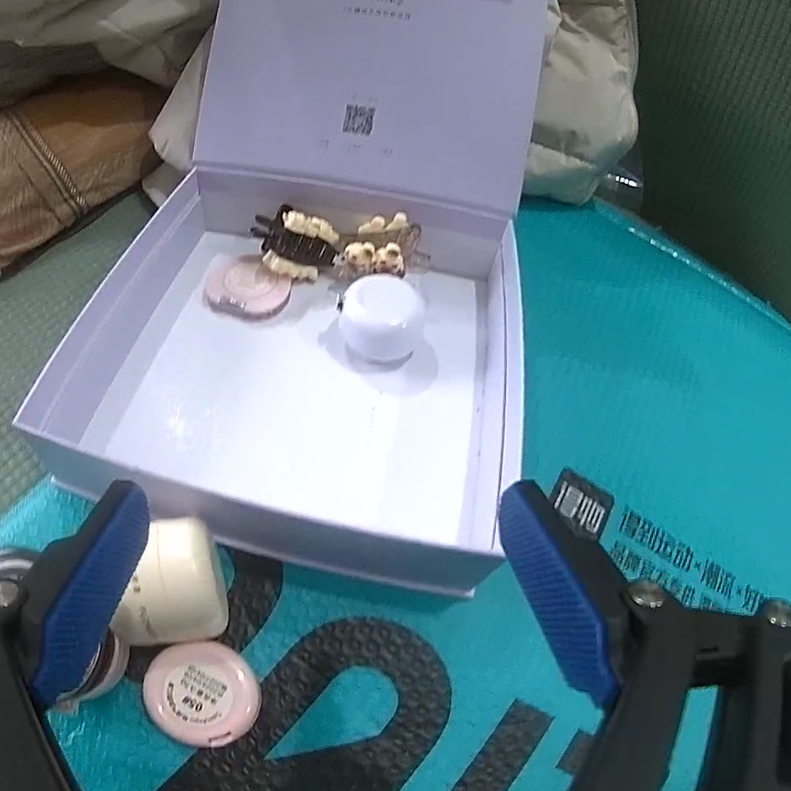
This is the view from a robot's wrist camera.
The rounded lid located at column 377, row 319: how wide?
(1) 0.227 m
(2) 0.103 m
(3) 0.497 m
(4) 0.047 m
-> 4
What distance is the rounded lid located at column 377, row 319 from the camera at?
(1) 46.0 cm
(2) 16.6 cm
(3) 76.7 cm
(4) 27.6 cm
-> 4
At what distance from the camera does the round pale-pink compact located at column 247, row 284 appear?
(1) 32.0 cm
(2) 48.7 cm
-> 1
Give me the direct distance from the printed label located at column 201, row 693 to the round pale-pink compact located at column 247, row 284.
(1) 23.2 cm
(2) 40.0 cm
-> 1
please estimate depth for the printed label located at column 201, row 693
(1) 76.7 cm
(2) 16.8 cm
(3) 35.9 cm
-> 2
